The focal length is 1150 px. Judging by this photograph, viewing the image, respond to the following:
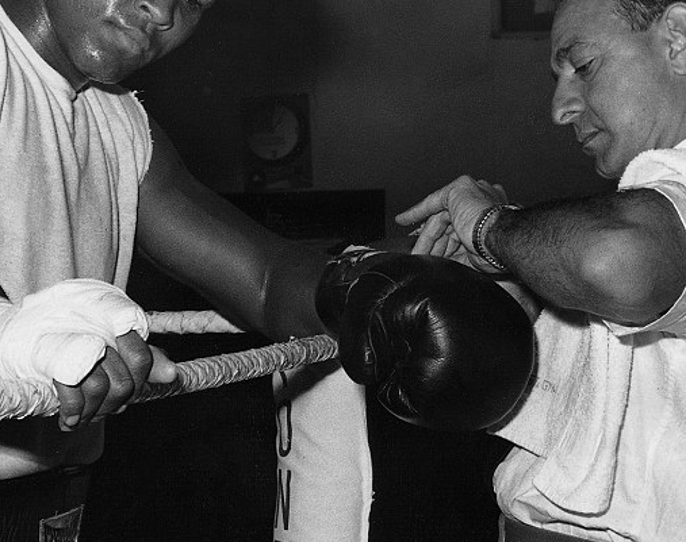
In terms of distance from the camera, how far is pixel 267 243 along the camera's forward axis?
1.26 m

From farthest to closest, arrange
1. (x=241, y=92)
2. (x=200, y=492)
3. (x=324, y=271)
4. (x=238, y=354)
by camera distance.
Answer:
(x=241, y=92)
(x=200, y=492)
(x=324, y=271)
(x=238, y=354)

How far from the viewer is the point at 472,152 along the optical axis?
180 inches

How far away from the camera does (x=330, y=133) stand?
4.55 m

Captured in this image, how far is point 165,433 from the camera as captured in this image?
99.1 inches

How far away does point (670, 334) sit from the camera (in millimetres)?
948

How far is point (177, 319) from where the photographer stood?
1.17m

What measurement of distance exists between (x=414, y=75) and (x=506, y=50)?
0.38m

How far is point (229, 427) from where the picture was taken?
8.32 feet

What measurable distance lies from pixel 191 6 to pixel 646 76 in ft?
1.41

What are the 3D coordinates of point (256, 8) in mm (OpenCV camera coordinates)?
(-336, -1018, 4515)

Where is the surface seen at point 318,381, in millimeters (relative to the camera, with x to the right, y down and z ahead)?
(-23, 106, 1087)

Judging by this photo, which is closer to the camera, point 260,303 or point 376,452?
point 260,303

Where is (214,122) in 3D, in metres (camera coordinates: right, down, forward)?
(-0.49, -0.56, 4.37)

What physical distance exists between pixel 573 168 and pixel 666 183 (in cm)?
362

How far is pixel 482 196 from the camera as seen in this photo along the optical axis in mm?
1006

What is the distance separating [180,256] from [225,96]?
3174 mm

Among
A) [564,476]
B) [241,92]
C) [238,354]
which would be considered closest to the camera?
[238,354]

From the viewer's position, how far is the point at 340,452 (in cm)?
107

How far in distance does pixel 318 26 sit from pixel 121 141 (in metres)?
4.03

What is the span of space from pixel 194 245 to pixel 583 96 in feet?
1.48

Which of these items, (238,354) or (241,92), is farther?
(241,92)

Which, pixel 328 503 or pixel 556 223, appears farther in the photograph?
pixel 328 503
